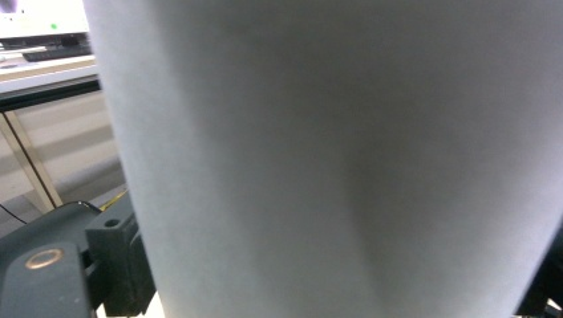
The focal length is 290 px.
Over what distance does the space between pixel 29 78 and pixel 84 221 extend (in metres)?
0.541

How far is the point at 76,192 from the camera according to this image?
4.622ft

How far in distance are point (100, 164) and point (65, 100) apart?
354 millimetres

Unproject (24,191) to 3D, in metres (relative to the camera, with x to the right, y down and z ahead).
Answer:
(-1.109, 0.139, 1.232)

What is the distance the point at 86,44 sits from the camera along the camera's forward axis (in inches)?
56.68

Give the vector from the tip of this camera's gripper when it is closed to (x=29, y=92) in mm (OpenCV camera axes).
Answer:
(-780, -213, 761)

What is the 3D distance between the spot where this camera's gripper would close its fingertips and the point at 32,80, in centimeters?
122.8

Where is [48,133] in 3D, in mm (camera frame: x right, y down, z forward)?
(-1015, -114, 1242)

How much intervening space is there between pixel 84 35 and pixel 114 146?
568 millimetres

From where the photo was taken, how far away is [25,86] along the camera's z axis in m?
0.937

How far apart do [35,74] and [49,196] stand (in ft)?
1.805

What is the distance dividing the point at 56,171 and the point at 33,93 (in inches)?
23.38

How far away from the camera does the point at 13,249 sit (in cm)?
73.7

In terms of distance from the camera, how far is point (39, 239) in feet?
2.523

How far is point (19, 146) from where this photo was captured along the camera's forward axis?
46.07 inches

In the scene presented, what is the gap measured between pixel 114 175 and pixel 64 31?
737 mm

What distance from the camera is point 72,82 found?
3.111ft

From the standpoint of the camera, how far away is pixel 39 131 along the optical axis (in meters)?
1.216

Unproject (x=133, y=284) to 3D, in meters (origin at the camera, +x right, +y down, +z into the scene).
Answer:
(-0.039, 0.033, 0.074)

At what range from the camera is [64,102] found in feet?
4.120
